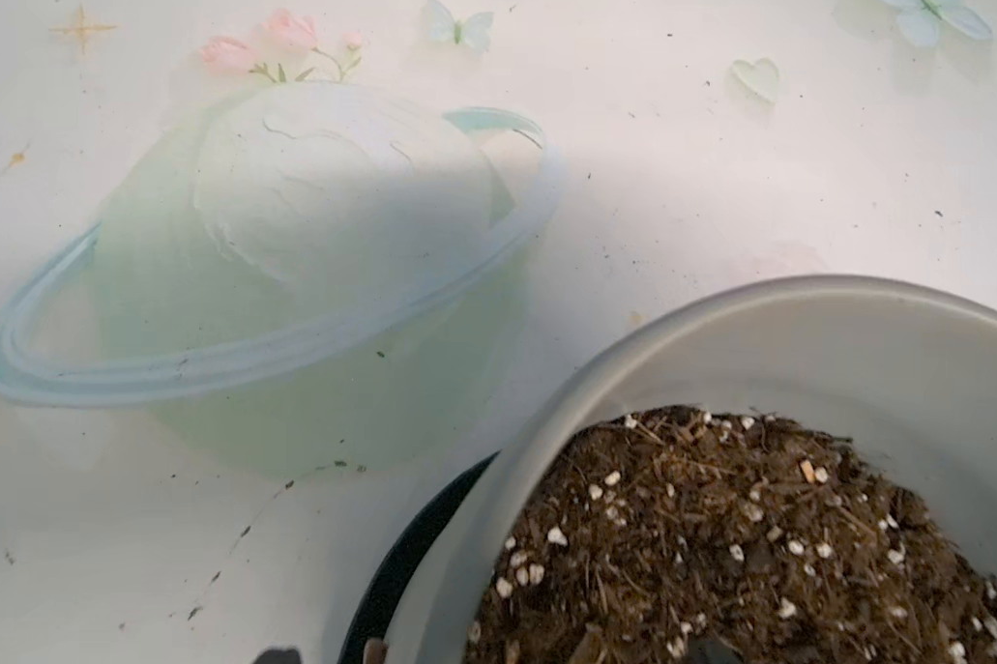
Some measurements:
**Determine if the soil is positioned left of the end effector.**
No

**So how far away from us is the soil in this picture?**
17.9 centimeters

